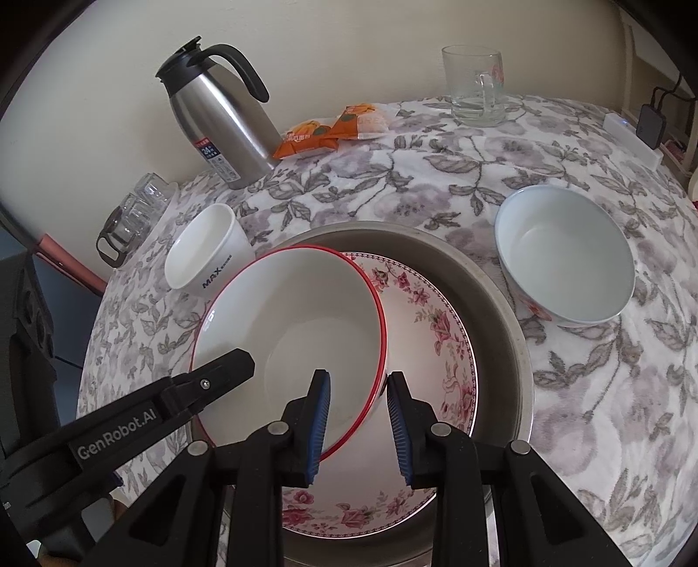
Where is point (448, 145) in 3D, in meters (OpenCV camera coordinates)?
(0.117, -0.200, 0.273)

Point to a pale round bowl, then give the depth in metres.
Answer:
[562, 271], 0.157 metres

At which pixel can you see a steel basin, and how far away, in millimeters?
[501,300], 128 millimeters

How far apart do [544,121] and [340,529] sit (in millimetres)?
513

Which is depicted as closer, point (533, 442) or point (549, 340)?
point (533, 442)

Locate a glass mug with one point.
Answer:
(475, 87)

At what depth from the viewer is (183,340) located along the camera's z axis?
290mm

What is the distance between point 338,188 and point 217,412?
27.2 centimetres

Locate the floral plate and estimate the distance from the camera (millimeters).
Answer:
(441,331), 147 millimeters

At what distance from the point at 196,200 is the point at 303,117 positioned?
27.9 centimetres

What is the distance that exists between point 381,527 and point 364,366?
93 millimetres

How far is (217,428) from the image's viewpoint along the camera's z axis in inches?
4.65

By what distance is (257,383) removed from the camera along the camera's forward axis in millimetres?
165

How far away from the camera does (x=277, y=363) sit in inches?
6.93

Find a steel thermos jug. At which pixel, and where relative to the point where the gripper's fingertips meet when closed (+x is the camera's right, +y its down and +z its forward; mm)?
(217, 117), offset (-199, -313, 150)

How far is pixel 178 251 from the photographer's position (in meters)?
0.285

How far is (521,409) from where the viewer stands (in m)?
0.103

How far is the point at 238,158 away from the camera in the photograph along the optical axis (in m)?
0.344

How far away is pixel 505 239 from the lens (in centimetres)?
16.0

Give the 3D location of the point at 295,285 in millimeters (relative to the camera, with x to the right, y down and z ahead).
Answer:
(-36, -14, 162)

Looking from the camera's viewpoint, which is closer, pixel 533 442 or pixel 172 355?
pixel 533 442

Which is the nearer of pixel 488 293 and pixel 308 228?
pixel 488 293
